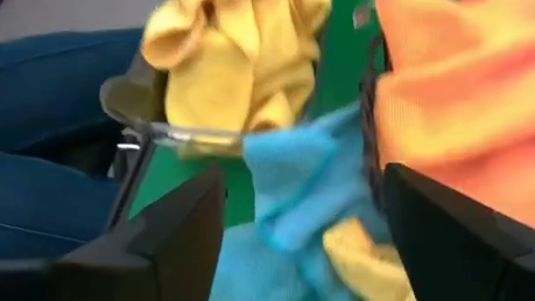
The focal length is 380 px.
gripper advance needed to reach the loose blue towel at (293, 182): 124 millimetres
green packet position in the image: not in frame
